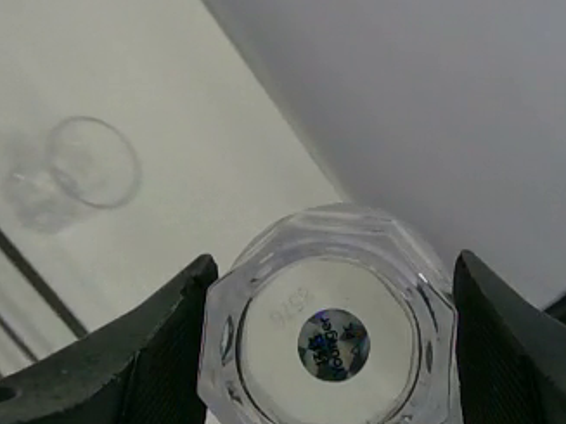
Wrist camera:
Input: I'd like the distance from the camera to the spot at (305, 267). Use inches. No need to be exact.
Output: Close to 5 in.
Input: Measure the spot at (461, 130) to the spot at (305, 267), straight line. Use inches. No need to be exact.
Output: I'd say 24 in.
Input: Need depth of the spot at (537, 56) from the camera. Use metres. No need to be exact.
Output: About 0.63 m from the camera.
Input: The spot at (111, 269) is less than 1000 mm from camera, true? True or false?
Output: true
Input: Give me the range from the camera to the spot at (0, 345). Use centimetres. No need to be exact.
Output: It's roughly 43 cm from the lens.
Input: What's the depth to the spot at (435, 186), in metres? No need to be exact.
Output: Estimated at 0.76 m.
